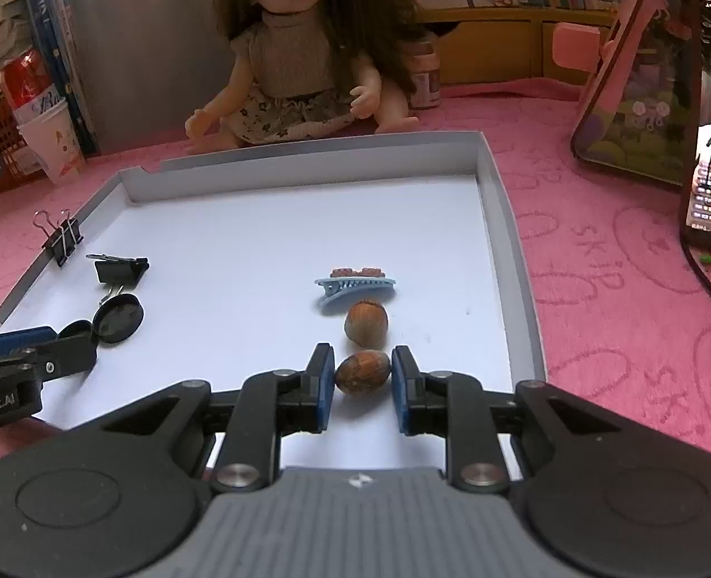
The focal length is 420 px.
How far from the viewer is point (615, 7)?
33.5 cm

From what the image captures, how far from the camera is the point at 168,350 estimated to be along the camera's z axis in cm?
20.7

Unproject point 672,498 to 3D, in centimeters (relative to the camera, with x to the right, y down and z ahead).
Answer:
(4.7, 3.3, 4.3)

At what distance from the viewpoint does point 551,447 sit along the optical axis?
0.207ft

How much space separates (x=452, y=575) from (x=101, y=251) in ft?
1.071

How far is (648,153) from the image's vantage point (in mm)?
232

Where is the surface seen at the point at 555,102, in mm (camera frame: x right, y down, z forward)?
(202, -184, 357)

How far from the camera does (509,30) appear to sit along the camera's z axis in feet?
1.158

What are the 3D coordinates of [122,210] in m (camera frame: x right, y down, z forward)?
(-0.204, -0.065, 0.321)

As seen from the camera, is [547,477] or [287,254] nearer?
[547,477]

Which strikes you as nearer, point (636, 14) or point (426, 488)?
point (426, 488)

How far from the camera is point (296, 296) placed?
0.728 ft

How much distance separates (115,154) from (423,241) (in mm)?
426

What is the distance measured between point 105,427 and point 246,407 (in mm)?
30

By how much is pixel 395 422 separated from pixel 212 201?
22.8 cm

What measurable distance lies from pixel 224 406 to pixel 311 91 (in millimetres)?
334

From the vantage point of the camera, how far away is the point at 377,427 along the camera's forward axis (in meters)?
0.163

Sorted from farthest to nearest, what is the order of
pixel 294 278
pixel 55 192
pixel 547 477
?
pixel 55 192
pixel 294 278
pixel 547 477

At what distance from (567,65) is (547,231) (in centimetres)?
14.8

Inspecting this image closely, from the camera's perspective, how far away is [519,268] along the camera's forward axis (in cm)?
16.7

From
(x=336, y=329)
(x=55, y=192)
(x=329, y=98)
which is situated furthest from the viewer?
(x=55, y=192)

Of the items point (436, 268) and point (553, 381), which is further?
point (436, 268)

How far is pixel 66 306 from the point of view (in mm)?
241
